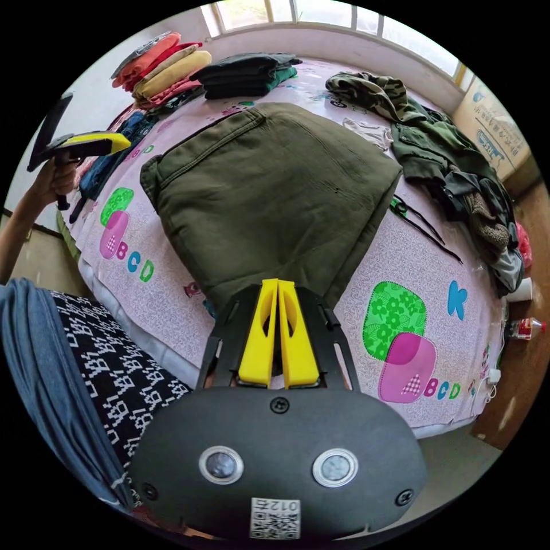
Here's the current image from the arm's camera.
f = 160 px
Seen from the camera, the spot at (359, 365) lies at a depth of two hundred thirty-five millimetres.
The spot at (378, 258) lies at roughly two hundred sixty-nine millimetres from the camera.
Measured in 3D, the distance from the spot at (377, 310) to the spot at (378, 258) is ninety-seven millimetres.
The photo places the spot at (416, 224) at a depth of two hundred seventy-three millimetres.
Looking through the camera, the spot at (381, 271) is about two hundred sixty-five millimetres away.
The spot at (204, 313) has a depth from the camera of two hundred sixty-two millimetres.
